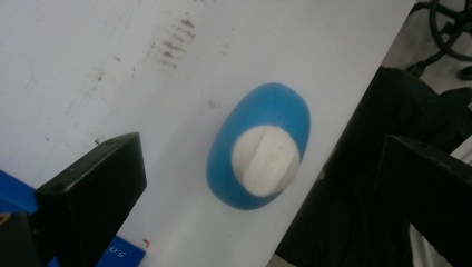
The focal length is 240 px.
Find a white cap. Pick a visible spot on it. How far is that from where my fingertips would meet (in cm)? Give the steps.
Where the fingertips would meet: pixel (256, 149), depth ≈ 11.4 cm
White cap: pixel (264, 155), depth ≈ 10.7 cm
Forward = object depth - fingertip depth = 10.7 - 11.4 = -0.7 cm
Right of the fingertips ≈ 0.3 cm
Down from the fingertips ≈ 0.2 cm
Distance = √(forward² + right² + down²) = √((-0.7)² + 0.3² + 0.2²) = 0.8 cm
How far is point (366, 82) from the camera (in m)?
0.316
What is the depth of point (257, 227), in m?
0.304
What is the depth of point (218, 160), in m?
0.132
